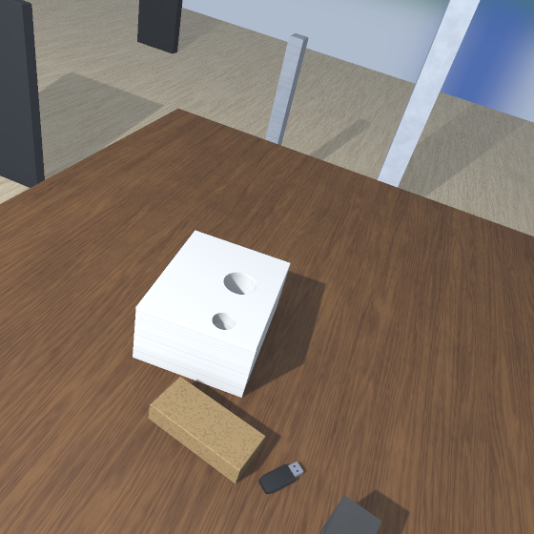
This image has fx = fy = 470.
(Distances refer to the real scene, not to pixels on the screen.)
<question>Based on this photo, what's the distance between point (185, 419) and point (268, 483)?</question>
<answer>100 mm</answer>
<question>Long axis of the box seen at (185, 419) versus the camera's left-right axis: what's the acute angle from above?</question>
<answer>32 degrees</answer>
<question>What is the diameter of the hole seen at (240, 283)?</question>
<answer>40 mm</answer>
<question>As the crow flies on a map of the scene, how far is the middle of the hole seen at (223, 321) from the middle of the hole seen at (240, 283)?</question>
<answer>67 mm</answer>
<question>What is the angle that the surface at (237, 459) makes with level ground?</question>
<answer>0 degrees</answer>
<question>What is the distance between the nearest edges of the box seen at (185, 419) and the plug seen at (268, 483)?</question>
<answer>16 mm</answer>
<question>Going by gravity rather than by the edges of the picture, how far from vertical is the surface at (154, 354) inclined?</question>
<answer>0 degrees</answer>
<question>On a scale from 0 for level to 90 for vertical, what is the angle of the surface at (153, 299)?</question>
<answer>0 degrees</answer>
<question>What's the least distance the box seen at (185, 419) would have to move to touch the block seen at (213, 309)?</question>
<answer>20 mm</answer>
